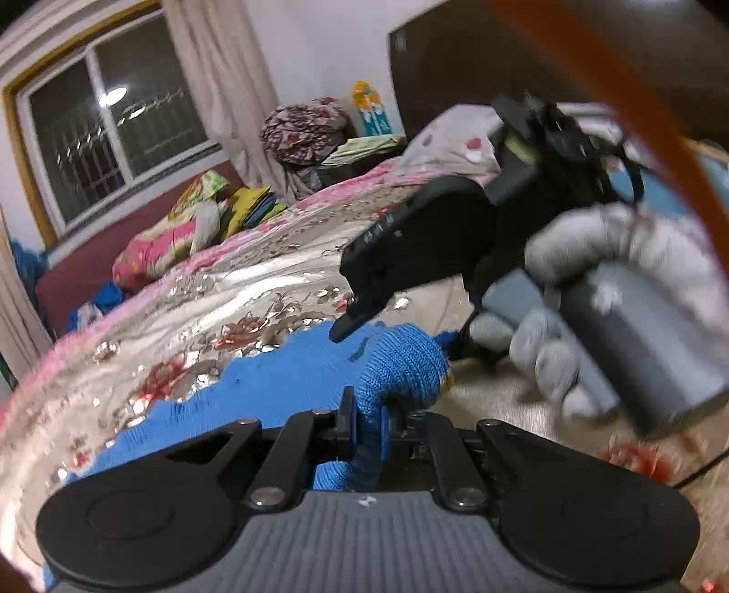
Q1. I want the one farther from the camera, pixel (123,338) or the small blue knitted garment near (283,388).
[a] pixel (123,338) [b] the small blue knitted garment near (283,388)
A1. [a] pixel (123,338)

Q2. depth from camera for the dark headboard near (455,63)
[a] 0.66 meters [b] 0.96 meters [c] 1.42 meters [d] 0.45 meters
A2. [b] 0.96 meters

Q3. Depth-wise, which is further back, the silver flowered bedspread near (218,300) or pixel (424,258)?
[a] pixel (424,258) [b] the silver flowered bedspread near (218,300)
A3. [b] the silver flowered bedspread near (218,300)

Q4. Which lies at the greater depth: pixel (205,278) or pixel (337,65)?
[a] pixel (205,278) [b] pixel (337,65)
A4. [b] pixel (337,65)

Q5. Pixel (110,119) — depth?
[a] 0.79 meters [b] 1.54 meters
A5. [b] 1.54 meters

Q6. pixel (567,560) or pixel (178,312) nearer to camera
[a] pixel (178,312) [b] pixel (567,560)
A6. [b] pixel (567,560)

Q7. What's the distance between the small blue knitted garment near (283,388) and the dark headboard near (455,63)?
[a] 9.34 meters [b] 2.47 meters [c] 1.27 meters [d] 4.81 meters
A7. [c] 1.27 meters

